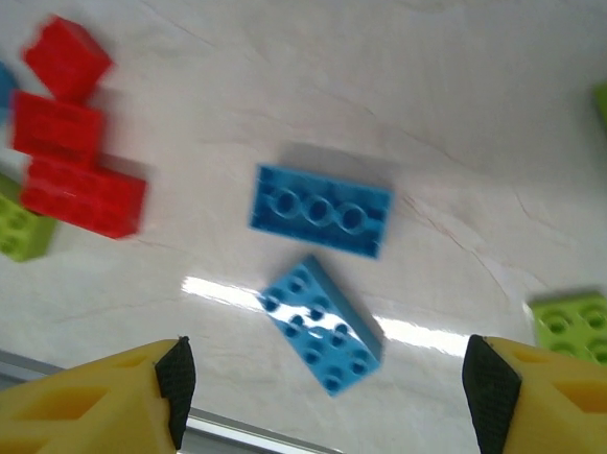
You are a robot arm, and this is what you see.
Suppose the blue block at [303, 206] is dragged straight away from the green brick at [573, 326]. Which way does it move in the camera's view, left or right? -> Left.
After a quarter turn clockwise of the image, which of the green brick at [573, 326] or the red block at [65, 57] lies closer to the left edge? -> The green brick.
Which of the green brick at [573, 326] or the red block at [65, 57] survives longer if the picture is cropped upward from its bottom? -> The red block.
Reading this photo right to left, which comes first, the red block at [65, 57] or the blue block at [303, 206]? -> The blue block.
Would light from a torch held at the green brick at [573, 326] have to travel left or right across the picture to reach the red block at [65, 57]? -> Left.
